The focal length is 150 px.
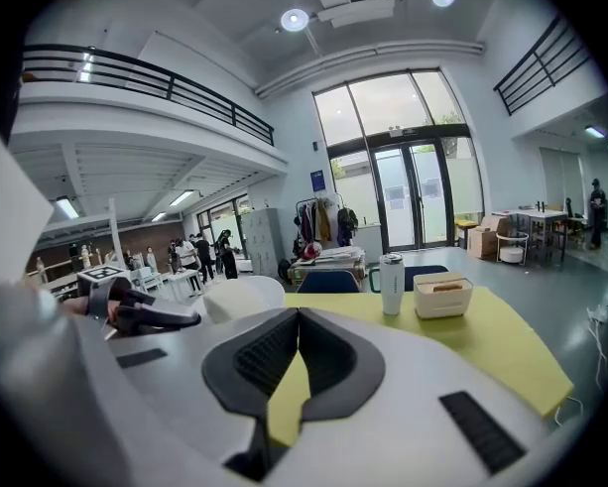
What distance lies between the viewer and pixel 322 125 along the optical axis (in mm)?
3188

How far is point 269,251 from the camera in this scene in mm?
3740

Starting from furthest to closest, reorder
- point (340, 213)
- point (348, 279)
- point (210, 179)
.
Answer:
point (210, 179), point (340, 213), point (348, 279)

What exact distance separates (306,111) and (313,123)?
0.43 m

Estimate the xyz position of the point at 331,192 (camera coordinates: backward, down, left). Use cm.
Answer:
(-327.3, -114.6, -63.3)

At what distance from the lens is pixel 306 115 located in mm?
3073

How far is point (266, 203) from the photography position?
3.71m

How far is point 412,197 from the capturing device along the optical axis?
9.312ft

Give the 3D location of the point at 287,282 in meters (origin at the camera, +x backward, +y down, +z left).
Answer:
(-2.835, 0.745, 0.322)

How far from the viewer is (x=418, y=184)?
107.01 inches

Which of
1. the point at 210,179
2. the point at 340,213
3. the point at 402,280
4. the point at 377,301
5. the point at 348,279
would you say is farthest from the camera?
the point at 210,179

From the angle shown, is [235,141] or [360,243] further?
[360,243]

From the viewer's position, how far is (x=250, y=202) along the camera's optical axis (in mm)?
4189

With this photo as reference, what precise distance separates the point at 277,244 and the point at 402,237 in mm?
3028

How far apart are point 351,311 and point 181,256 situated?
4329mm

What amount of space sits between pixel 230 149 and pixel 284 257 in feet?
9.31

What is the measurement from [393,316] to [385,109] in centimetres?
426.4

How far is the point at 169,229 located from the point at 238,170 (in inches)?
169.56

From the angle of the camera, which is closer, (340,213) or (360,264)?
(360,264)

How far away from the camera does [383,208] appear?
10.267 feet

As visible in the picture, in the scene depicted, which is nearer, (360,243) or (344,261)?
(344,261)

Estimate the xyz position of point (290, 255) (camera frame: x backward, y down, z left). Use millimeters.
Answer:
(-4037, 323, 375)

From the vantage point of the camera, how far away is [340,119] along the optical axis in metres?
3.00
